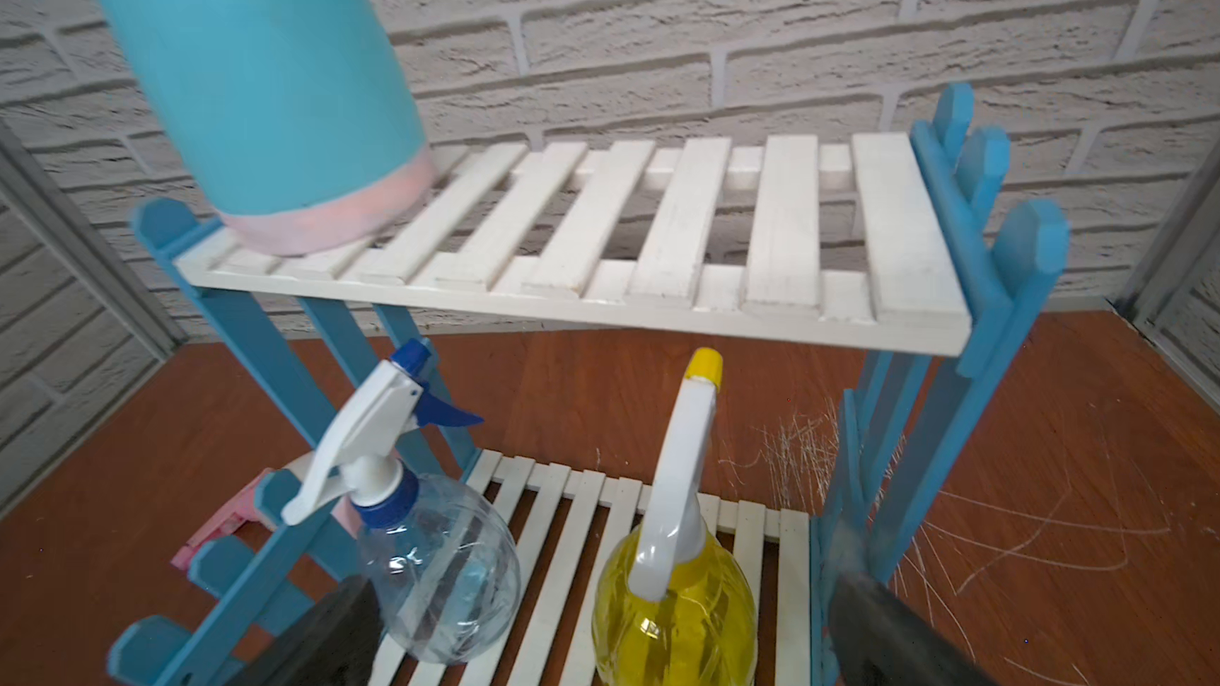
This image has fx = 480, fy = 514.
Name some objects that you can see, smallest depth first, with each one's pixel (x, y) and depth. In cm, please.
1. clear spray bottle: [443, 566], 27.0 cm
2. pink plastic object: [241, 509], 43.2 cm

